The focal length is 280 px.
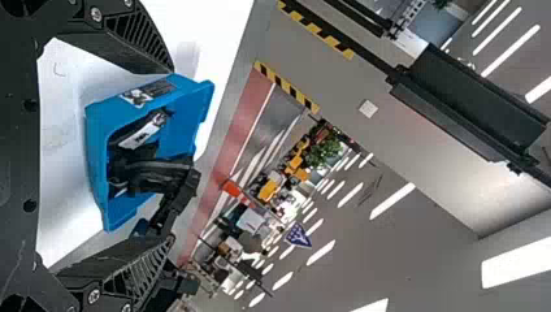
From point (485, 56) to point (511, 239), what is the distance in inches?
201.76

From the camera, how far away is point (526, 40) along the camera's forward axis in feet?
15.086

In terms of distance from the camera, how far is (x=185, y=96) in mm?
568

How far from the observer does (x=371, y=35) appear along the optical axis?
259.9 centimetres

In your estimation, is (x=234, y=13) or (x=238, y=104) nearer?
(x=234, y=13)

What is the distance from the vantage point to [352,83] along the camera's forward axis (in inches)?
94.94

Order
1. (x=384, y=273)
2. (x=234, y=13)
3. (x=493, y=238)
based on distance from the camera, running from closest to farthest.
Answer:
(x=234, y=13) < (x=493, y=238) < (x=384, y=273)

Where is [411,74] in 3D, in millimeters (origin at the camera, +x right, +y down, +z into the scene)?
(729, -432, 1506)

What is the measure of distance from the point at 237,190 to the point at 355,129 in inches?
115.35

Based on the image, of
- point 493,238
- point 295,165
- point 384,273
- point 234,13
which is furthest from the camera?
point 295,165

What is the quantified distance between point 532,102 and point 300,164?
666.0 cm

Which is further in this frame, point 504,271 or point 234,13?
point 504,271

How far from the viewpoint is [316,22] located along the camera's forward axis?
1.589 metres

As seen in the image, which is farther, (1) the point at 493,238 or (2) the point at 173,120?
(1) the point at 493,238

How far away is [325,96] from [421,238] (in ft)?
7.114

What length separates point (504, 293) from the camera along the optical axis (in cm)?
193.2

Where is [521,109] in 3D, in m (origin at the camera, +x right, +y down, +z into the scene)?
(1.240, -0.228, 1.404)

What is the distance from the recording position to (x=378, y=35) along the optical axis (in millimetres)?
2159

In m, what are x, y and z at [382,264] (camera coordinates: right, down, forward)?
(1.423, 1.462, 3.726)

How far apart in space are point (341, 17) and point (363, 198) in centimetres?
446.1

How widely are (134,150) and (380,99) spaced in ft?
7.218

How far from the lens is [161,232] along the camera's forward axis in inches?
19.12

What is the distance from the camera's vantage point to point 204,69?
2.027ft
